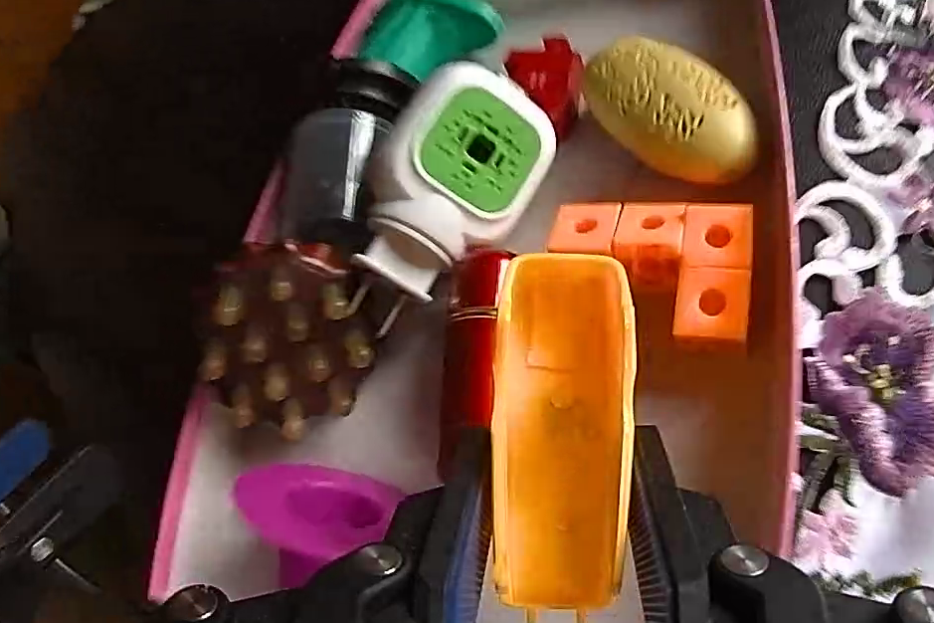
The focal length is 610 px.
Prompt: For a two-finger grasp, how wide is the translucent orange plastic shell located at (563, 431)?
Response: 2.5 cm

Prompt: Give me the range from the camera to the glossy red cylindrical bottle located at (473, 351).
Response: 17.2 cm

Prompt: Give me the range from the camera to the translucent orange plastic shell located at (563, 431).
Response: 10.6 cm

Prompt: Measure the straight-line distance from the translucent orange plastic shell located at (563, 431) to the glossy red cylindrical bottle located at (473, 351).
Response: 7.1 cm

